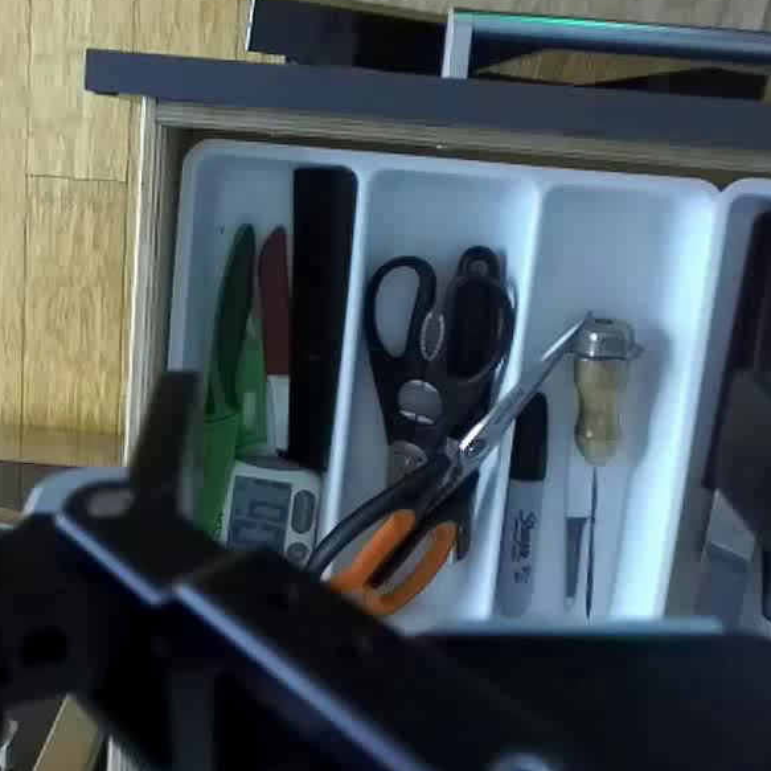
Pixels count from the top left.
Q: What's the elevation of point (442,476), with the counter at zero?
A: It's 4cm up.
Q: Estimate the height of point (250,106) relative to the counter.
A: Its height is 8cm.
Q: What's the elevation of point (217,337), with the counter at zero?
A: It's 0cm up.
